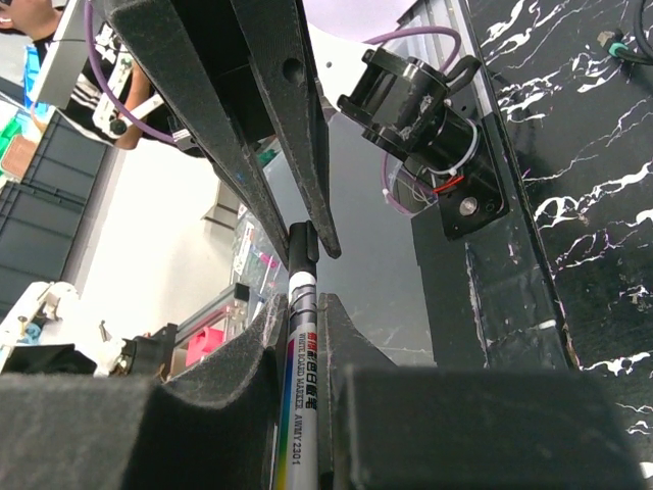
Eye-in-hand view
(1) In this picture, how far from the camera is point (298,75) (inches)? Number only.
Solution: 6.5
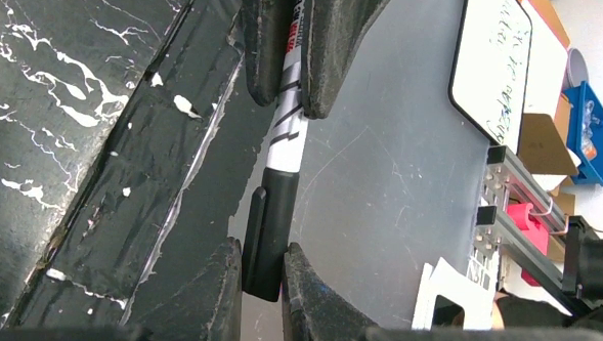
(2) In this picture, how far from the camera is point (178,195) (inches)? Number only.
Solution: 14.0
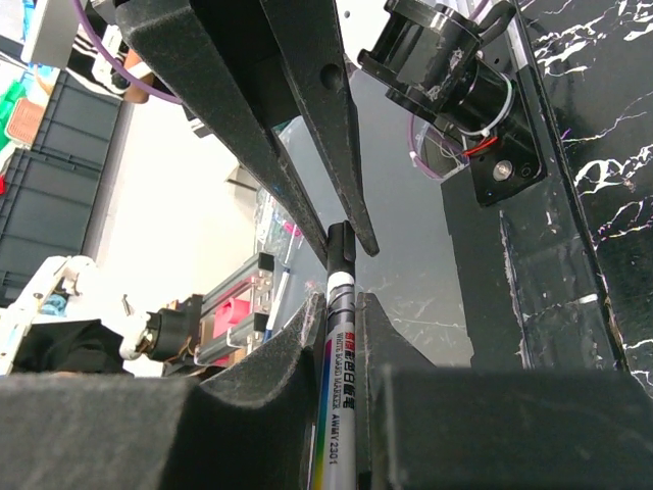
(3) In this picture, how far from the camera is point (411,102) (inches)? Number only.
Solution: 14.0
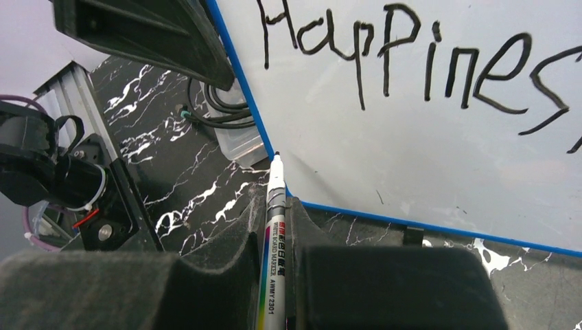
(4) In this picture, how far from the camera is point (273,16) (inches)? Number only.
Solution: 6.0
